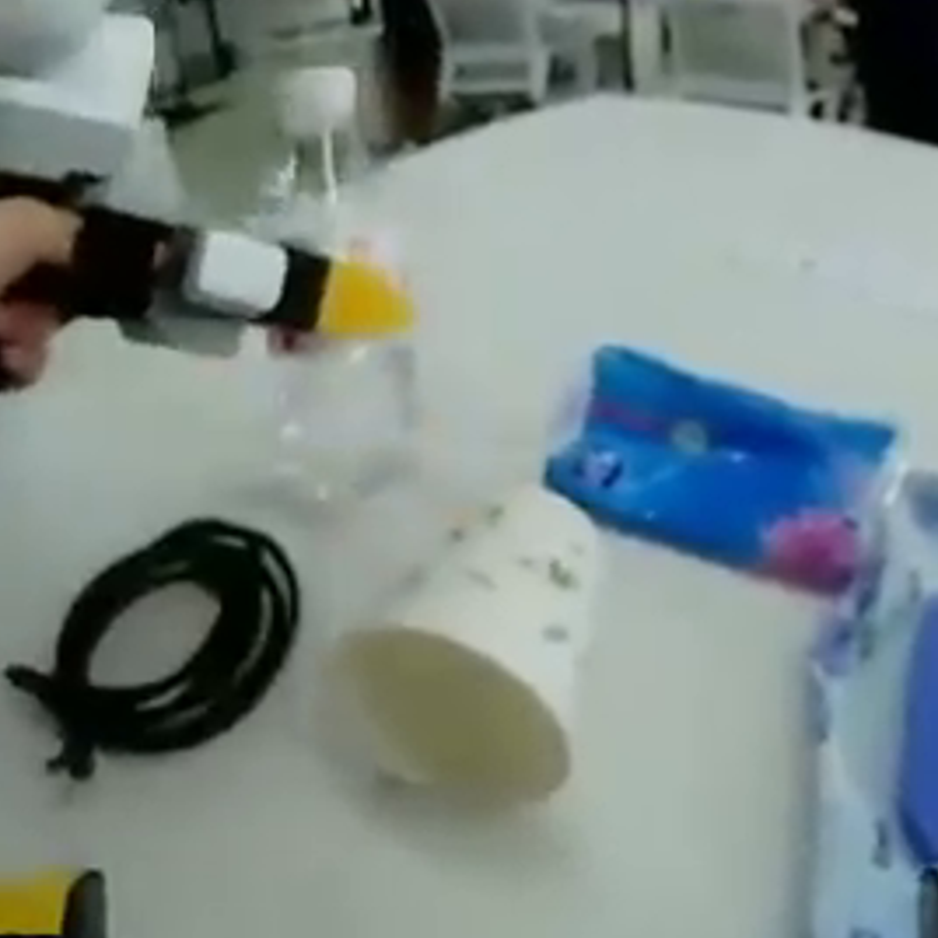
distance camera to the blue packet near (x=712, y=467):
28.5 cm
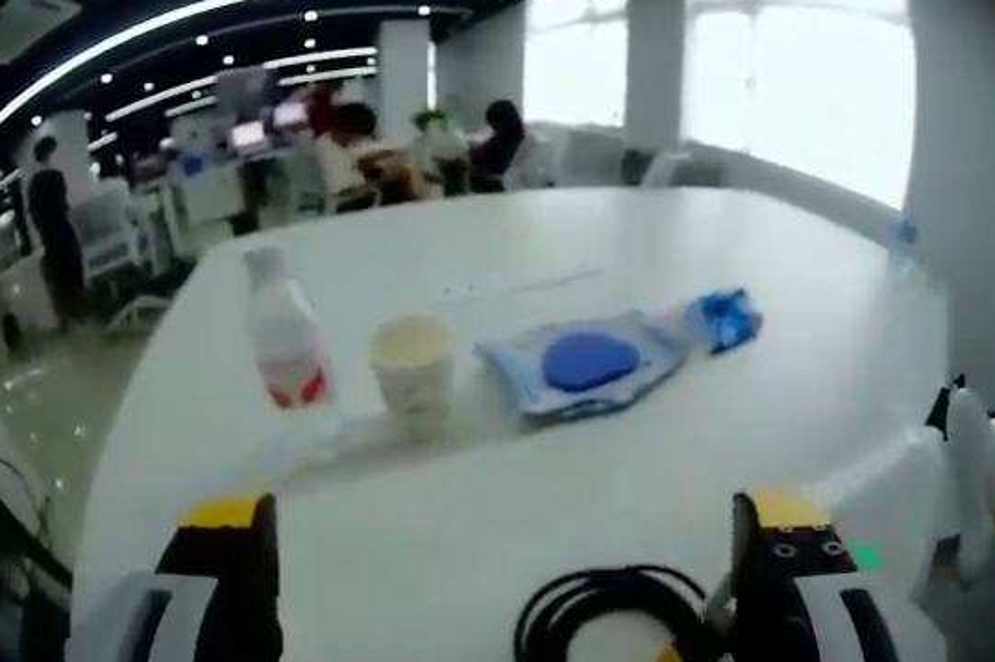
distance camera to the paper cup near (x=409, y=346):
30.2 cm
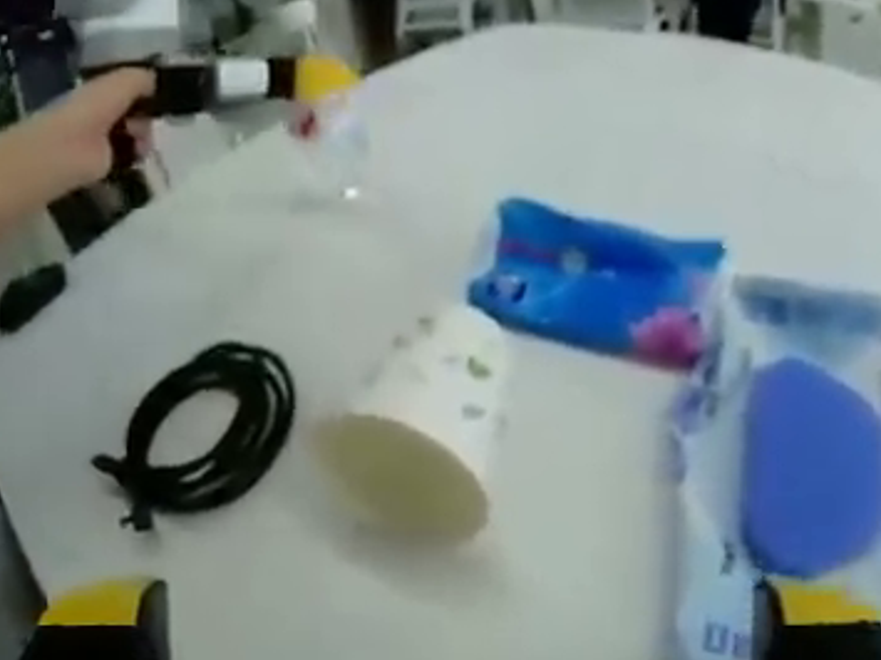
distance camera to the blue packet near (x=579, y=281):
27.9 cm
